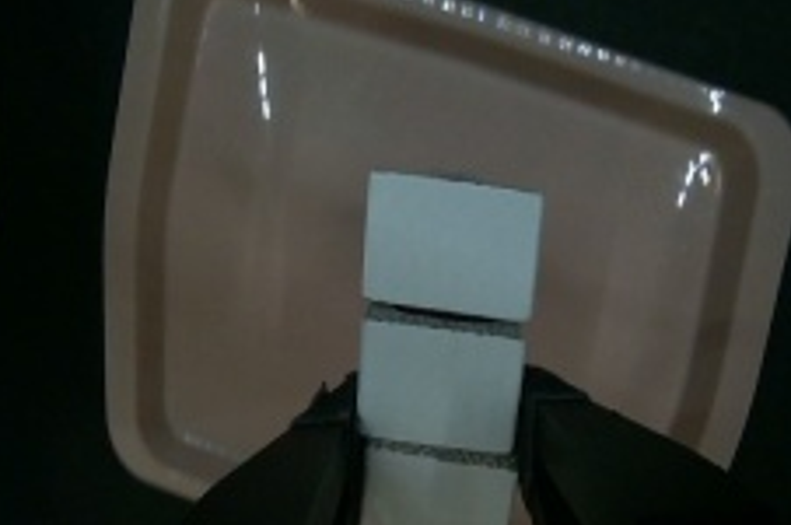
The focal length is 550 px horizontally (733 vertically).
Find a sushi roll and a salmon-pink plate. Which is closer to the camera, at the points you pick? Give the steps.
Sushi roll: pixel (446, 302), depth ≈ 11.1 cm
Salmon-pink plate: pixel (274, 96), depth ≈ 19.2 cm
Compare the depths: 11.1 < 19.2
Closer: sushi roll
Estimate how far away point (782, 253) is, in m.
0.175
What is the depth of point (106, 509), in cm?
22.9
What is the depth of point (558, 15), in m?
0.177
